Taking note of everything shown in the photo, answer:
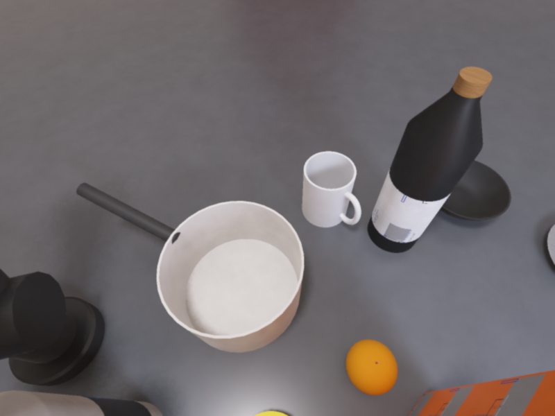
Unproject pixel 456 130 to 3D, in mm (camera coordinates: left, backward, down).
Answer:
(-193, -326, -84)

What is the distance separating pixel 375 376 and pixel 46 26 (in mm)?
1475

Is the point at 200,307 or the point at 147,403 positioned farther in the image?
the point at 200,307

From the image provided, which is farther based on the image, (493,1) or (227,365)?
(493,1)

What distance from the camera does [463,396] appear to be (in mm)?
301

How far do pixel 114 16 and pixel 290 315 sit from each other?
126.4 cm

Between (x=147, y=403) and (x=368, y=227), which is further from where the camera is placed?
(x=368, y=227)

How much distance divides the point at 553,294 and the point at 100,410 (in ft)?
2.10

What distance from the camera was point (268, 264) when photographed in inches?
20.72

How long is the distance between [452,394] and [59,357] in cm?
50.7

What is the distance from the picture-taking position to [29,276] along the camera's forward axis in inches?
14.14

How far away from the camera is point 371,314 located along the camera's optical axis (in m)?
0.47

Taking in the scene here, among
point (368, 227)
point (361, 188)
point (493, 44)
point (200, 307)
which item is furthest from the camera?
point (493, 44)

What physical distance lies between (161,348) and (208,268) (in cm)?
13.9

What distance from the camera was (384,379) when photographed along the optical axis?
376 millimetres

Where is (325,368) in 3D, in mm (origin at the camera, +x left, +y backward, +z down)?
(-69, -435, 232)

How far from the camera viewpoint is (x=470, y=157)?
0.34 meters

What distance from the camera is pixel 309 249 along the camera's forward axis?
54.3 centimetres

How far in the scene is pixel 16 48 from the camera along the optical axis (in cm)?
101.0

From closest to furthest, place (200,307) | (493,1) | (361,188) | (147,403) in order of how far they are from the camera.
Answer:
1. (147,403)
2. (200,307)
3. (361,188)
4. (493,1)

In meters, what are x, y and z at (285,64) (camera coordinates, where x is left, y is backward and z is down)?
(-0.023, -0.888, -0.423)

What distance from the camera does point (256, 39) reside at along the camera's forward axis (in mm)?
975

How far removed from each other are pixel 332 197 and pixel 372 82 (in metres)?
0.49
